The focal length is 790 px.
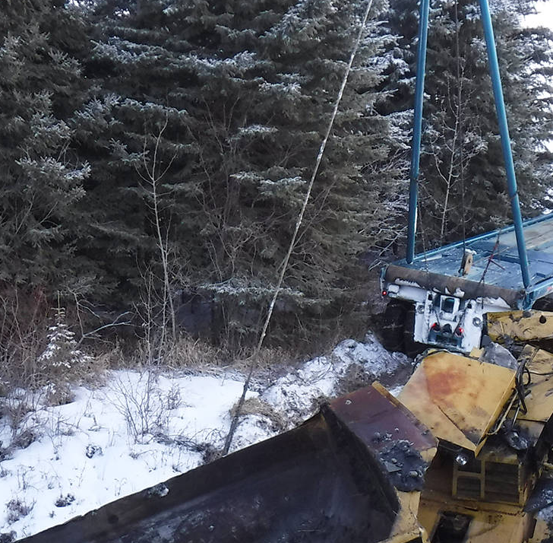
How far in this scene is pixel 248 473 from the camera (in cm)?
488

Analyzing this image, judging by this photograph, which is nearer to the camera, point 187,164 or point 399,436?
point 399,436

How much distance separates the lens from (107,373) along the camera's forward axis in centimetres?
843

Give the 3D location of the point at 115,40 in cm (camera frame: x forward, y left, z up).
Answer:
(1018, 189, 272)

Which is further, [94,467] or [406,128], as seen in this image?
[406,128]

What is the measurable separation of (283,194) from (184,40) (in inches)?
87.8

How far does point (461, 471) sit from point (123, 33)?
760 centimetres

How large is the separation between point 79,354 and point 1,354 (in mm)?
771

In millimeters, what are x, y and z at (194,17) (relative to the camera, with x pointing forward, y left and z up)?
(10101, 949, 2998)

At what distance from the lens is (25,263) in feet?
30.1

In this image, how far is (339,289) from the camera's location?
10.8m

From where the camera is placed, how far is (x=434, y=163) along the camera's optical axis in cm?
1397

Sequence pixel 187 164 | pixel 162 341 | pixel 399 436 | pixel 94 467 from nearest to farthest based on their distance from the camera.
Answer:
pixel 399 436 → pixel 94 467 → pixel 162 341 → pixel 187 164

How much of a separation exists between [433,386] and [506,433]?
0.57 m

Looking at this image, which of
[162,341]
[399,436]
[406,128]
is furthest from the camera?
[406,128]

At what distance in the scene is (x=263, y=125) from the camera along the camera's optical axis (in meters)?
10.5

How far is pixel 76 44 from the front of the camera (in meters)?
10.2

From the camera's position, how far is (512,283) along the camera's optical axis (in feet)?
32.1

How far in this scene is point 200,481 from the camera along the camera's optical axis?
481 cm

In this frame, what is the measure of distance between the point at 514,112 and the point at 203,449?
9.34 m

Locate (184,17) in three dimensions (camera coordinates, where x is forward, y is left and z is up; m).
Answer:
(10.29, 1.08, 3.04)

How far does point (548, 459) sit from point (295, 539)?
213cm
